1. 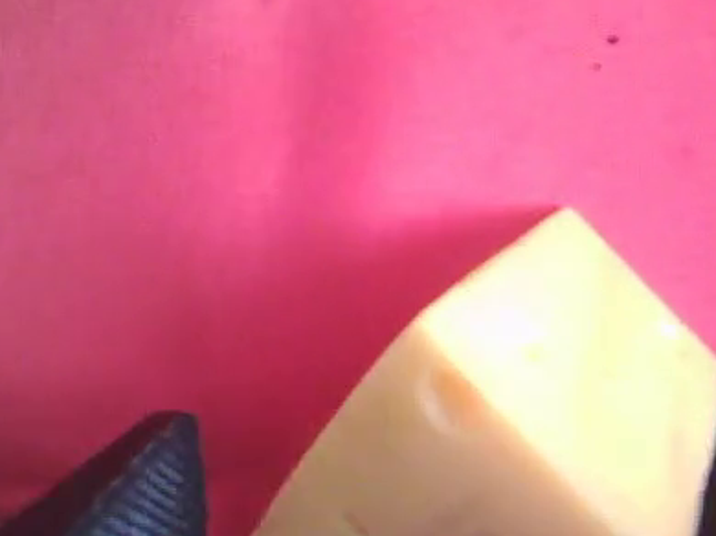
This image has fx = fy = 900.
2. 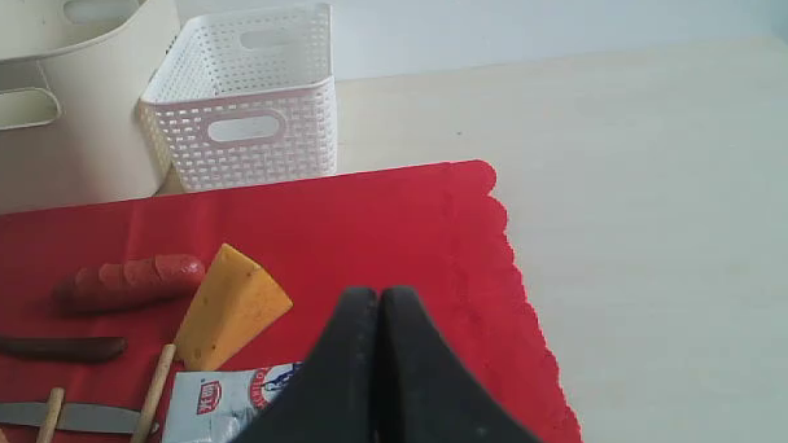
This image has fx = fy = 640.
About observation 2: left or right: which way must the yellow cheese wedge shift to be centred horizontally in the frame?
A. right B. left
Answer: A
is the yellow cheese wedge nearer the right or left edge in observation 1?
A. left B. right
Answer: B
